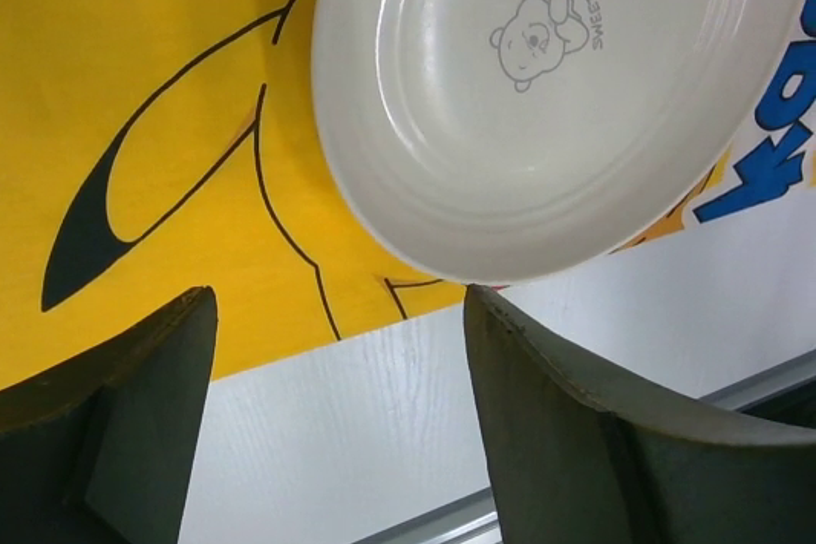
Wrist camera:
- gap fingertips the plate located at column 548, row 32: 144 millimeters
